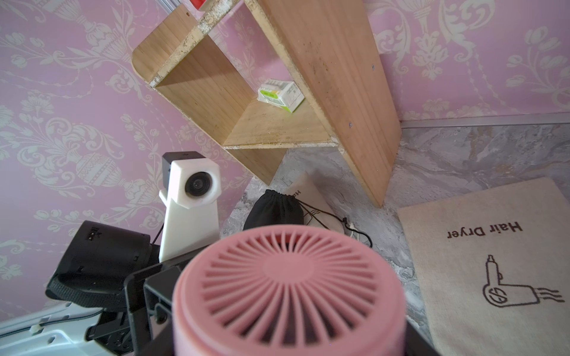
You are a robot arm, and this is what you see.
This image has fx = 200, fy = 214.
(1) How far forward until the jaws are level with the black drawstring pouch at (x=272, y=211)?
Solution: about 11 inches
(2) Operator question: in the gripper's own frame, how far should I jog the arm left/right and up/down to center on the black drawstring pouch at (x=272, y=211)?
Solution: left 1 inch / down 7 inches
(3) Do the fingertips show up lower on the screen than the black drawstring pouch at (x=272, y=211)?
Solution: yes
